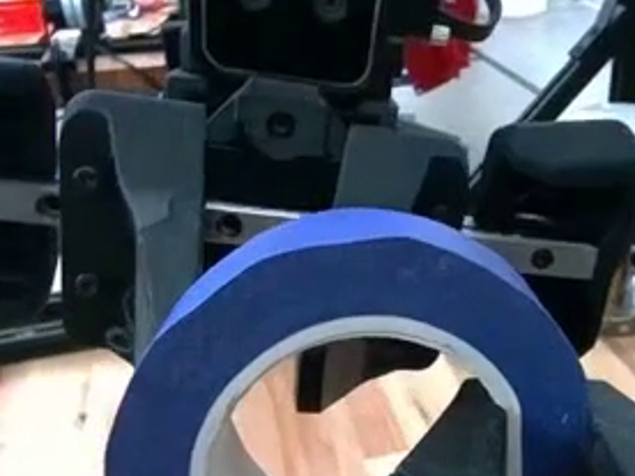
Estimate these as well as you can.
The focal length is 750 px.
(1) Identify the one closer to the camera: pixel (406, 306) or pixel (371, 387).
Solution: pixel (406, 306)
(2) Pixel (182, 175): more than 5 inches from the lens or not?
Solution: yes
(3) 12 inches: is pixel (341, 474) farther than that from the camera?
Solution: yes
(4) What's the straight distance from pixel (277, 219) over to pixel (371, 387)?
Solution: roughly 16 inches
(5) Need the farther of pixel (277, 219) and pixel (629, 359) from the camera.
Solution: pixel (629, 359)
